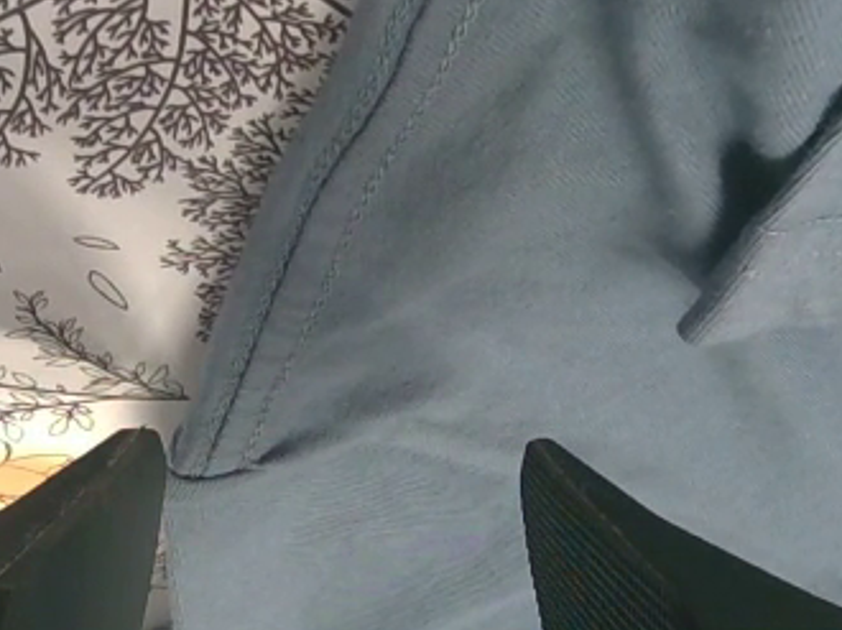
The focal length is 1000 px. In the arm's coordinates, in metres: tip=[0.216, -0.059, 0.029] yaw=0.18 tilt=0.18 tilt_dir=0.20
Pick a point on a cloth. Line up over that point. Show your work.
Cloth: pixel (733, 156)
Spot straight below the gripper: (320, 391)
Error right in the picture ≈ 0.051 m
Error up in the picture ≈ 0.046 m
Picture right, in the arm's axes = (cos(yaw), sin(yaw)) = (cos(0.18), sin(0.18)) = (0.984, 0.179)
Picture up, in the arm's axes = (-sin(yaw), cos(yaw)) = (-0.179, 0.984)
Move = error right × picture right + error up × picture up = 0.051 × (0.984, 0.179) + 0.046 × (-0.179, 0.984) = (0.042, 0.054) m
Goal = tip + move = (0.216, -0.059) + (0.042, 0.054) = (0.258, -0.005) m
Length of the move = √(0.042² + 0.054²) = 0.068 m
Lined up already (within 0.02 m)? 0.068 ≥ 0.02, so no
